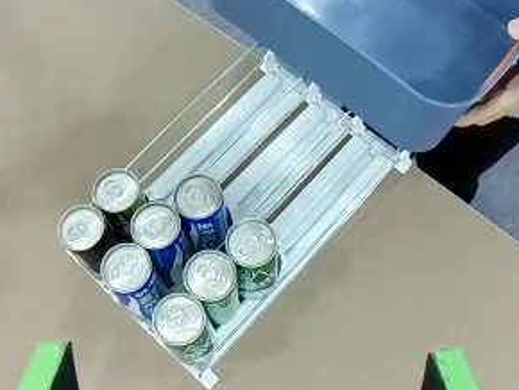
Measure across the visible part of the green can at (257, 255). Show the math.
Physical size ≈ 4.4 cm
Endpoints: (234, 263), (277, 250)
Size in the image = √((277 - 234)² + (263 - 250)²) = 45 px
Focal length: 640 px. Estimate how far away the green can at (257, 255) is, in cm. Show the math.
Depth = focal length · physical size / size in the image = 640 · 4.4 / 45 = 62.6 cm
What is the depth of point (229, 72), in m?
0.89
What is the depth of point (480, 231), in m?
0.77
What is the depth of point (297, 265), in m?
0.76
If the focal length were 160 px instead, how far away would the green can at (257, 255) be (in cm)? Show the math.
Depth = focal length · physical size / size in the image = 160 · 4.4 / 45 = 15.6 cm
